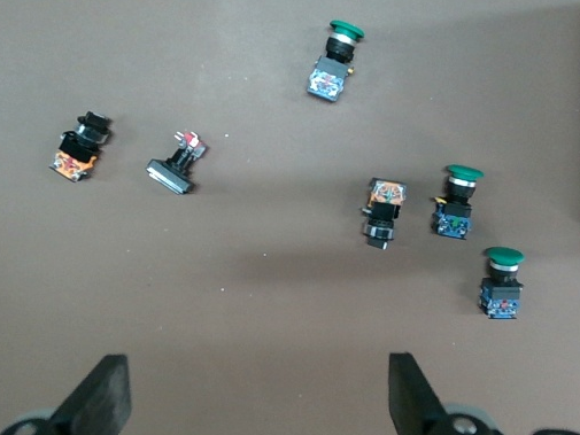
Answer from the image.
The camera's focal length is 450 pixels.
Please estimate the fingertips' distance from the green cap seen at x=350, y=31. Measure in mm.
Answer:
379 millimeters
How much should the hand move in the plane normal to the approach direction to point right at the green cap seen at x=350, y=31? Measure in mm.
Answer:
right 79 millimeters; up 202 millimeters
